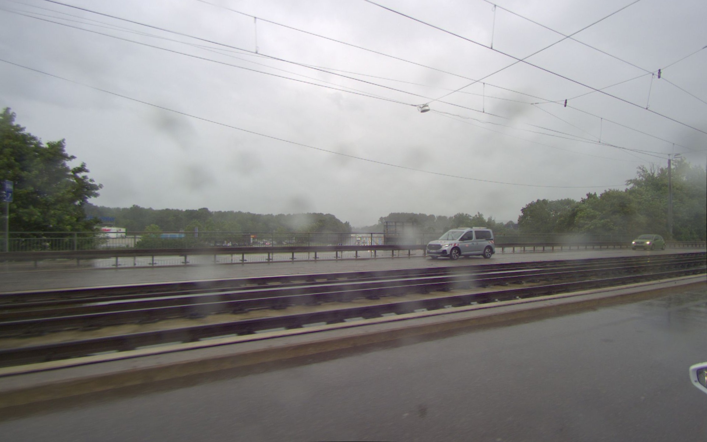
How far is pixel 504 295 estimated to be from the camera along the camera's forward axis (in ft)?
23.3

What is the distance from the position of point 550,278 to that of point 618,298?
250 centimetres

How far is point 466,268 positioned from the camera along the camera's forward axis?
37.8 feet

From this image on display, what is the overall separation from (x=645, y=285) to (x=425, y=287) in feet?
18.2

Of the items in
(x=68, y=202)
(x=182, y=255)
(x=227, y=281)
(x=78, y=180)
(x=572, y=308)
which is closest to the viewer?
(x=572, y=308)

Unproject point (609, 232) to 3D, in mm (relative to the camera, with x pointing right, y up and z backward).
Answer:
(37248, -1280, -53193)

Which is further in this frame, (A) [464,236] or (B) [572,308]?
(A) [464,236]

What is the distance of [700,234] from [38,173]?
85319 millimetres

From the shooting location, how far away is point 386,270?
11753 mm

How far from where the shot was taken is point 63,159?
20107 mm

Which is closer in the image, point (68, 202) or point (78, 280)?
point (78, 280)

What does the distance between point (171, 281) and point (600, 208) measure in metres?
60.4

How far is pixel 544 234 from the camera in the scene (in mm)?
37016

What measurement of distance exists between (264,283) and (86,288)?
3.74 metres

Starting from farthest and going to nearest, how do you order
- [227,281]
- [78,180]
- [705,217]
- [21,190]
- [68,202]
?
[705,217], [78,180], [68,202], [21,190], [227,281]

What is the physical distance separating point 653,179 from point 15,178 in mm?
96995

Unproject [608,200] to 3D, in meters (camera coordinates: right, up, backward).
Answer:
(41.89, 3.72, -60.29)

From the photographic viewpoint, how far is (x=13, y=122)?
19754 millimetres

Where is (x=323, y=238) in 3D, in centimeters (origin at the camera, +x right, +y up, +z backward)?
(-217, -95, -2429)

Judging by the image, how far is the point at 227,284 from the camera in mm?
7809

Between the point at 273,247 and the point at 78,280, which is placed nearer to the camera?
the point at 78,280

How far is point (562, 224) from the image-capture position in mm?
62712

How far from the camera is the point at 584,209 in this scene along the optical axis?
55.6 m
